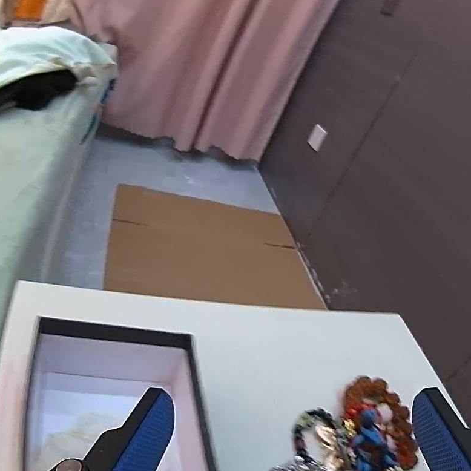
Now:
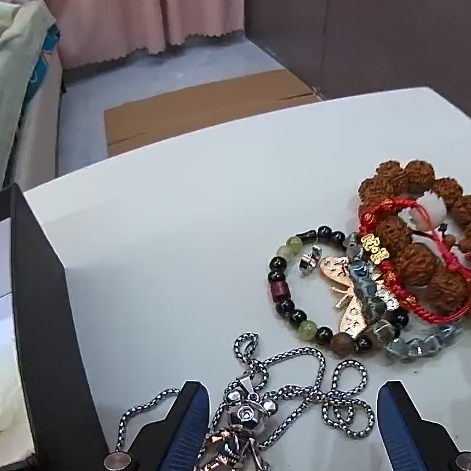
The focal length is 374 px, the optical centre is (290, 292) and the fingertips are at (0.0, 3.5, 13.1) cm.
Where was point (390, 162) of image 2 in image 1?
[364, 377]
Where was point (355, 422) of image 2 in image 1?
out of view
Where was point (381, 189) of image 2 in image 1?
[358, 393]
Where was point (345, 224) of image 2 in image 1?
[332, 408]
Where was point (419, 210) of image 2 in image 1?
[377, 412]
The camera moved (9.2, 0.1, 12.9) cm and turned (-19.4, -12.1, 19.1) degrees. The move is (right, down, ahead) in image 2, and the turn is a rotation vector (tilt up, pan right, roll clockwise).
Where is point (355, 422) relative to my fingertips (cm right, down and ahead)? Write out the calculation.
In image 1: out of view, so can't triangulate
Estimated depth ≈ 13.4 cm
Right of the camera ≈ 2.4 cm
Down from the camera ≈ 4.9 cm
Offset = (right, down, depth) - fingertips = (2.4, 4.9, 13.4) - (0.0, 3.5, 13.1) = (2.4, 1.4, 0.3) cm
Would closing now pinch that exact spot? maybe
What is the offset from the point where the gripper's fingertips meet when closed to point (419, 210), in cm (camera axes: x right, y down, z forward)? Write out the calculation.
In image 1: (377, 412)
Lens distortion: too large to triangulate
Estimated depth ≈ 15.4 cm
Right of the camera ≈ 5.7 cm
Down from the camera ≈ -3.6 cm
Offset = (right, down, depth) - fingertips = (5.7, -3.6, 15.4) - (0.0, 3.5, 13.1) = (5.7, -7.1, 2.3) cm
Would closing now pinch that exact spot? no
